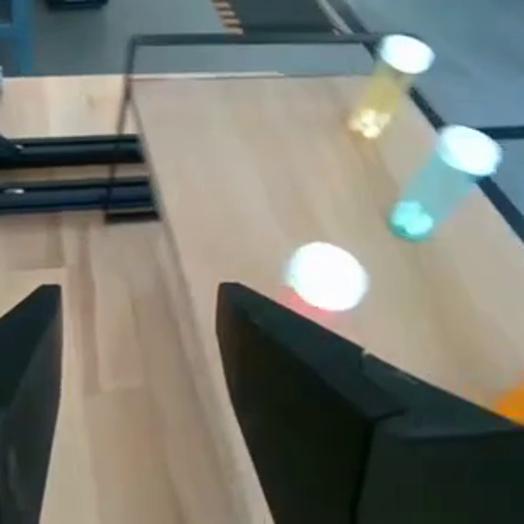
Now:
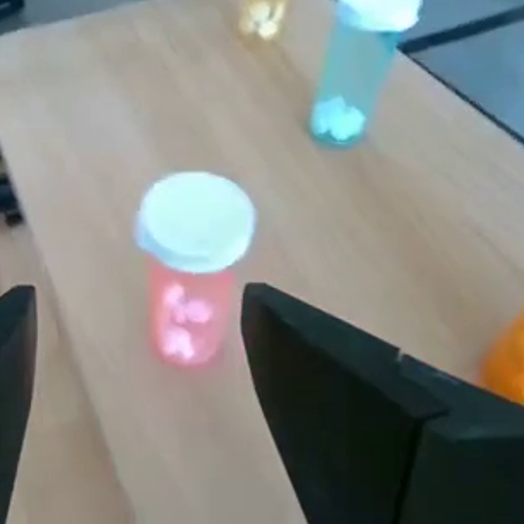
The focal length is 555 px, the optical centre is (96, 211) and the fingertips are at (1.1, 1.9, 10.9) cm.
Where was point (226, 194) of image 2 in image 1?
[347, 263]
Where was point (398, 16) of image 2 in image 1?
[481, 167]
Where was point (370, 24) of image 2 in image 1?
[460, 166]
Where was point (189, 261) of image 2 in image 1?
[318, 300]
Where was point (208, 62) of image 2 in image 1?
[317, 144]
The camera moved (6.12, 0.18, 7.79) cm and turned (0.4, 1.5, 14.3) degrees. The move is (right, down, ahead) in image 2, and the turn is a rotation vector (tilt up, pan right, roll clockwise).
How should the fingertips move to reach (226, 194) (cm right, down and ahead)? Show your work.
Same point in image 1: (347, 263)
Lens distortion: small
Without the rotation = (347, 263) rotated by (-0.4, -1.5, -14.3) degrees = (335, 205)
Shift in x = 335 - 226 = 109 px
Pixels from centre = 335 - 96 = 239 px
Depth = (focal length * move right - pixels from centre * move ahead) / shift = (555 * 6.12 - 239 * 7.79) / 109 = (3396.6 - 1861.81) / 109 = 1534.79 / 109 = 14.1 cm
Right of the camera = (x - centre x) * depth / focal length = (226 - 96) * 14.1 / 555 = 3.3 cm
Down from the camera = (y - centre y) * depth / focal length = (194 - 211) * 14.1 / 555 = -0.4 cm
Offset = (right, down, depth) - fingertips = (3.3, -0.4, 14.1) - (1.1, 1.9, 10.9) = (2.2, -2.3, 3.2) cm
Is that point where the fingertips would close? no
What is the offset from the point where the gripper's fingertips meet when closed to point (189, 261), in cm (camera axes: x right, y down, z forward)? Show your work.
Same point in image 1: (318, 300)
Lens distortion: small
Without the rotation = (318, 300) rotated by (-0.4, -1.5, -14.3) degrees = (317, 248)
Shift in x = 317 - 189 = 128 px
Pixels from centre = 317 - 96 = 221 px
Depth = (focal length * move right - pixels from centre * move ahead) / shift = (555 * 6.12 - 221 * 7.79) / 128 = (3396.6 - 1721.59) / 128 = 1675.01 / 128 = 13.1 cm
Right of the camera = (x - centre x) * depth / focal length = (189 - 96) * 13.1 / 555 = 2.2 cm
Down from the camera = (y - centre y) * depth / focal length = (261 - 211) * 13.1 / 555 = 1.2 cm
Offset = (right, down, depth) - fingertips = (2.2, 1.2, 13.1) - (1.1, 1.9, 10.9) = (1.1, -0.7, 2.2) cm
Is that point where the fingertips would close? no
